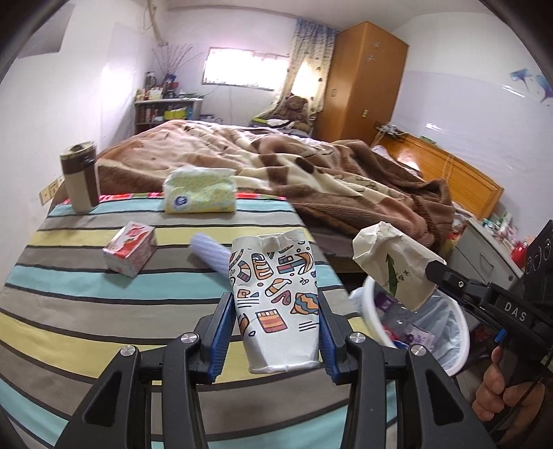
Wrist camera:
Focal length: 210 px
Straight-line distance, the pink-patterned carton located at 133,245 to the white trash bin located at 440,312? 539 mm
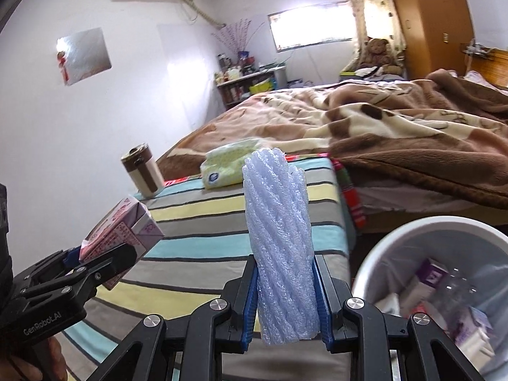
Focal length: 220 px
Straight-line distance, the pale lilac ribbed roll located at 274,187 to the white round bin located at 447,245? 258 mm
